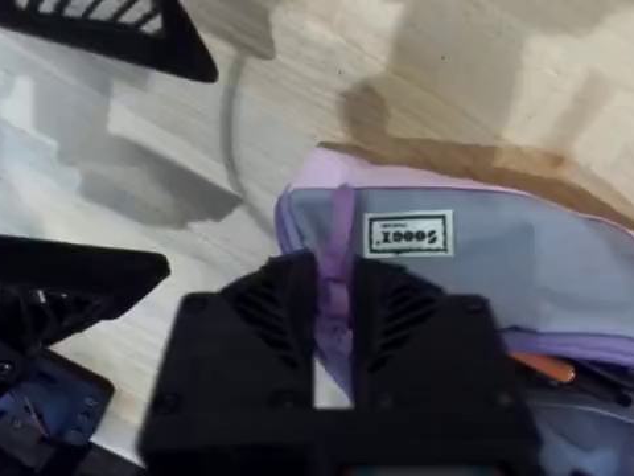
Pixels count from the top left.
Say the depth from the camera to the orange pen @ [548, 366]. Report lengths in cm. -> 23
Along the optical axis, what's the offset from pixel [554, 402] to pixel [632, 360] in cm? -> -6
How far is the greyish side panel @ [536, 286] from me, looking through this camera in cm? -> 21
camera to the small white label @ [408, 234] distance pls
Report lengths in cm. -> 22
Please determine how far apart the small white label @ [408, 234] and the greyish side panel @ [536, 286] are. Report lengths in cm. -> 6
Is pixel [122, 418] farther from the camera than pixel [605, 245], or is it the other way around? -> pixel [122, 418]
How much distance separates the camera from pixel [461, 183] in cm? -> 22
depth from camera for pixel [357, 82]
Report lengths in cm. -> 24
